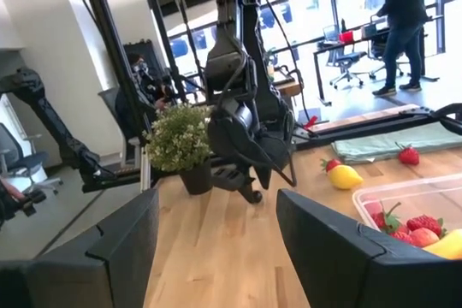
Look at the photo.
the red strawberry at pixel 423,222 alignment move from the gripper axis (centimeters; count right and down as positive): [27, 15]
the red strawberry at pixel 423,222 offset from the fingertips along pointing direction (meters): 0.20
